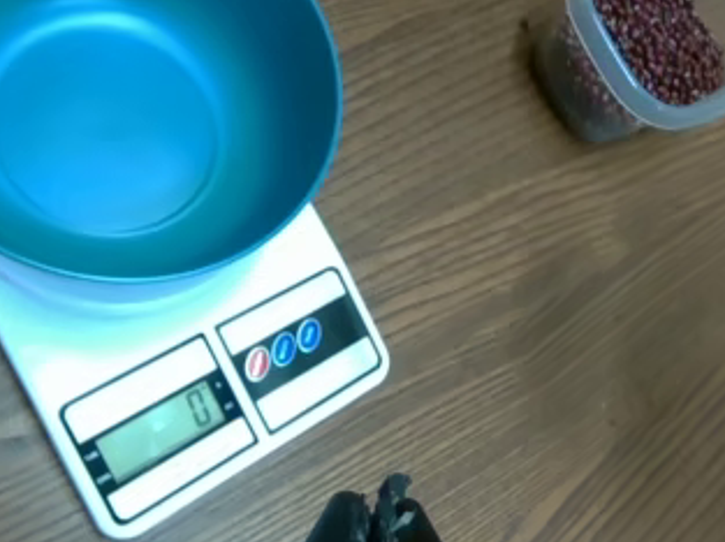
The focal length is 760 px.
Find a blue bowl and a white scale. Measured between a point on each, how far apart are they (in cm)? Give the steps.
Blue bowl: pixel (98, 56), depth ≈ 32.7 cm
White scale: pixel (186, 374), depth ≈ 32.8 cm
Gap in the image plane ≈ 14.4 cm
Depth gap = 32.8 - 32.7 = 0.1 cm
Total distance = √(gap in the image plane² + depth gap²) = √(14.4² + 0.1²) = 14.4 cm
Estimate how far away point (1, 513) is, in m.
0.303
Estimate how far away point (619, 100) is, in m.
0.425
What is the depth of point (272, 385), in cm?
34.5
